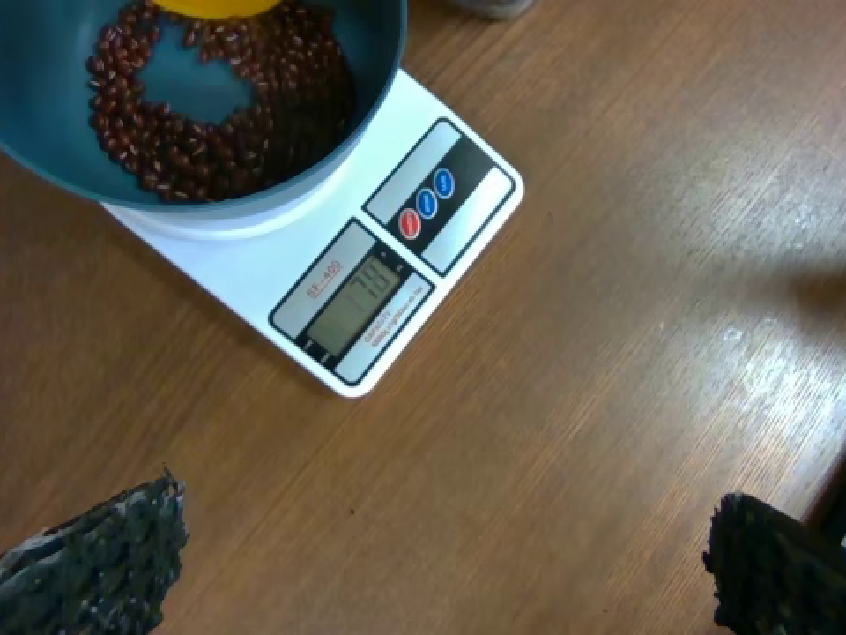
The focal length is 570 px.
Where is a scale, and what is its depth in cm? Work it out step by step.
Position in the image: (337, 267)
Opposite edges: (230, 309), (412, 80)
Span in pixels = √((412 − 230)² + (309 − 80)²) = 293 px
Real span ≈ 15.2 cm
Depth = focal length × real span ÷ span in pixels = 570 × 15.2 ÷ 293 = 29.6 cm
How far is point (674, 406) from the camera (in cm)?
33.0
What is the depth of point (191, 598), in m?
0.281
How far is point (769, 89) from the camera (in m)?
0.362
